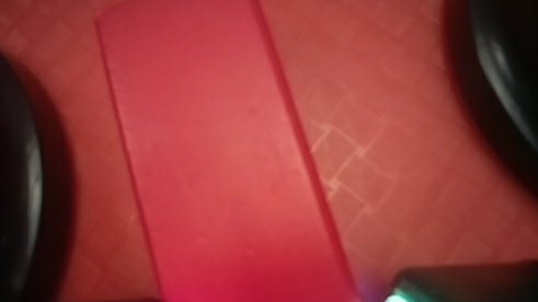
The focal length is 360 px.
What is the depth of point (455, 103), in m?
0.070
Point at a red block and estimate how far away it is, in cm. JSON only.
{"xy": [244, 235], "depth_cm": 5.4}
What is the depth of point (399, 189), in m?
0.068
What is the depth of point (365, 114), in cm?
7.1
